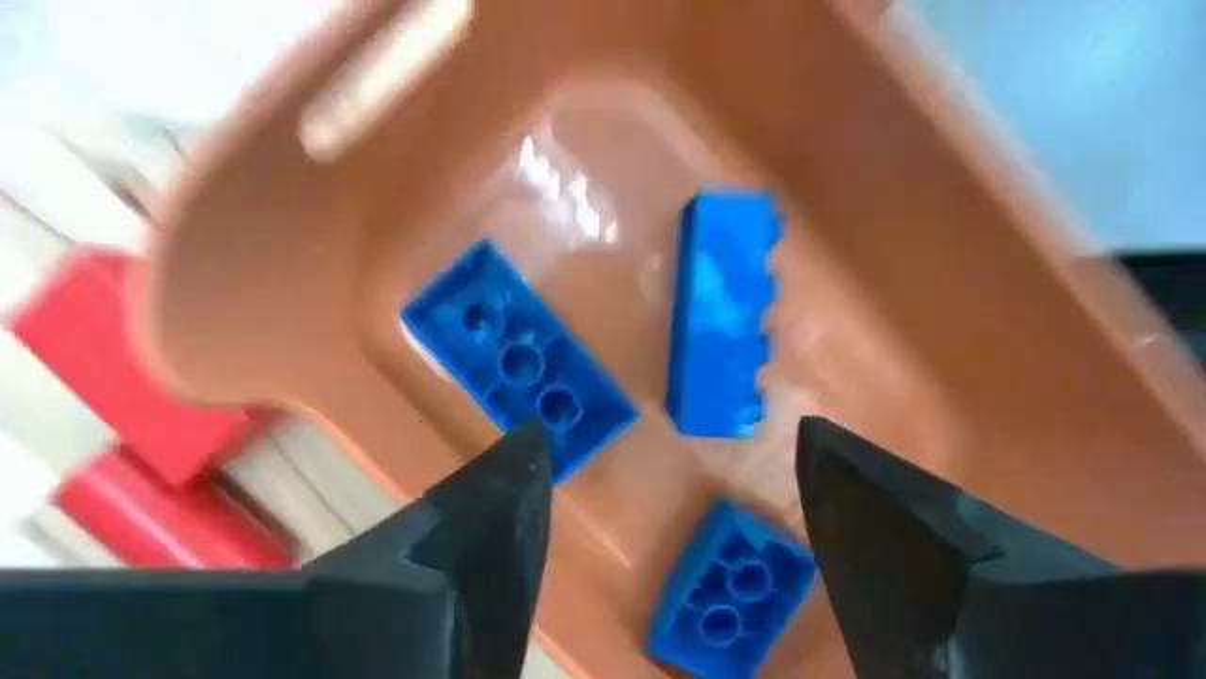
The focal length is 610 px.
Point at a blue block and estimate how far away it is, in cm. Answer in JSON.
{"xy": [479, 319], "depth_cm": 16.5}
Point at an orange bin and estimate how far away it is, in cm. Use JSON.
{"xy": [982, 349], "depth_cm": 15.7}
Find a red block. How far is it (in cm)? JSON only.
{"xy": [68, 327], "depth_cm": 15.7}
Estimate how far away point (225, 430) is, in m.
0.161
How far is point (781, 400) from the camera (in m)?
0.189
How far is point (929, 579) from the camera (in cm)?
6.6
